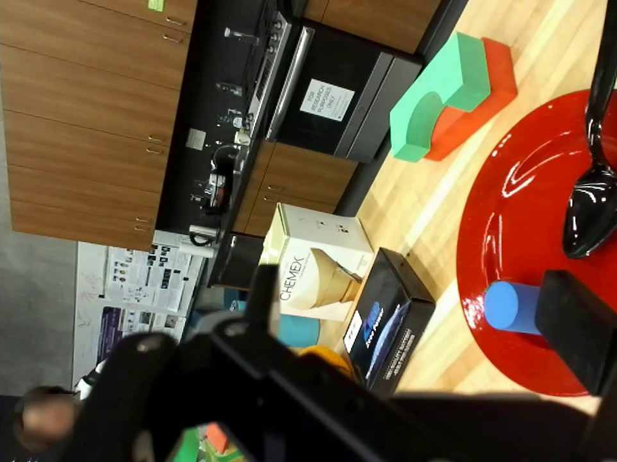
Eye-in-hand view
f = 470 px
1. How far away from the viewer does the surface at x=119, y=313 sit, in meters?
5.065
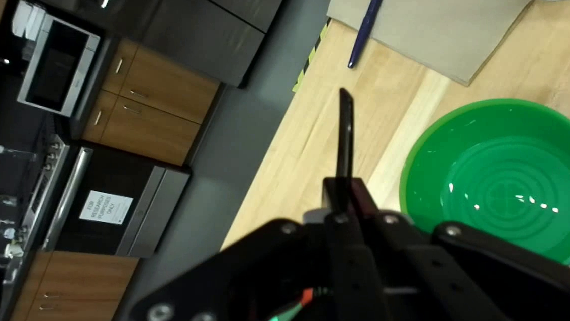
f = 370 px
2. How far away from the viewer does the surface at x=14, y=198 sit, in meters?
2.599
